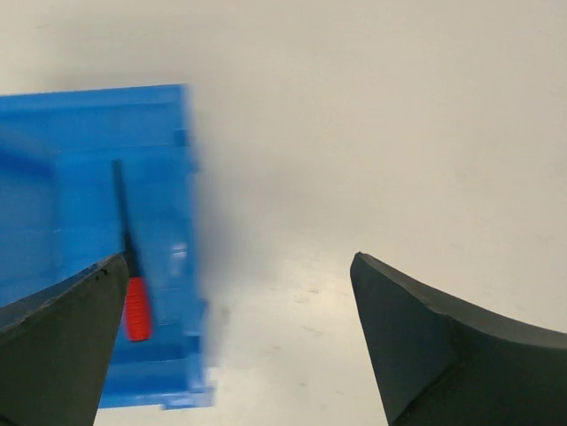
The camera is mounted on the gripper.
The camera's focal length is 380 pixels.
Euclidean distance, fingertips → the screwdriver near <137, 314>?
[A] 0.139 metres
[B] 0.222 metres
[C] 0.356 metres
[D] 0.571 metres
B
